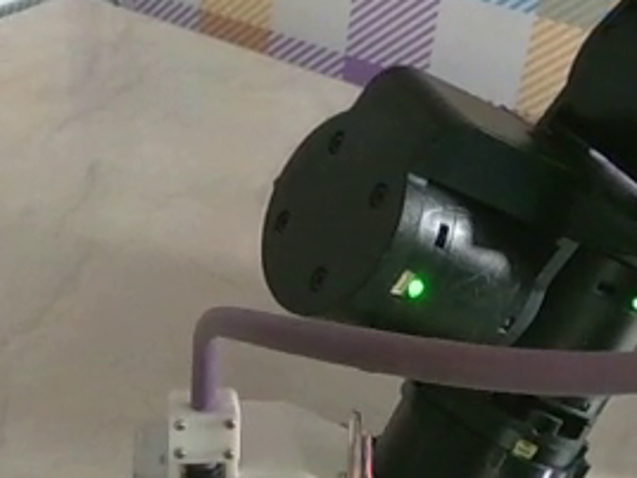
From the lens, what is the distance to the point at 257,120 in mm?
744

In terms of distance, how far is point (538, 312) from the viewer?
249 mm

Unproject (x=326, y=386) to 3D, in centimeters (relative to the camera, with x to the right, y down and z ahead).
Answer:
(0.5, 7.8, 50.2)

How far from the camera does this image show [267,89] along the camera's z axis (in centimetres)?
79.1

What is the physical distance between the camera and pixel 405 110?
0.749 feet

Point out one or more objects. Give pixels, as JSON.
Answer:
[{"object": "keys", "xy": [355, 469]}]

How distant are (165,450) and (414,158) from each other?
0.386 ft

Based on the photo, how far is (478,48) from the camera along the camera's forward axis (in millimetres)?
826

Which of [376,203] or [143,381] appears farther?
[143,381]

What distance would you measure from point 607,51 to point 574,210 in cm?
5.7

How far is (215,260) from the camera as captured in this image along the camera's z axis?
58.5cm

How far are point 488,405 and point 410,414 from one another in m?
0.03

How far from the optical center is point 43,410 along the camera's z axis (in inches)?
18.52

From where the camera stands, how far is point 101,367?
49.8 cm

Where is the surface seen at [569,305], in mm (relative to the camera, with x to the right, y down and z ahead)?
(67, 18, 250)

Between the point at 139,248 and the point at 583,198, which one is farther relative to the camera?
the point at 139,248

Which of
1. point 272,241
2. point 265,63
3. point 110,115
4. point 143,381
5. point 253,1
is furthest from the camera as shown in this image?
point 253,1

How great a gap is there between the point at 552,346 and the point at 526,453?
0.04 m
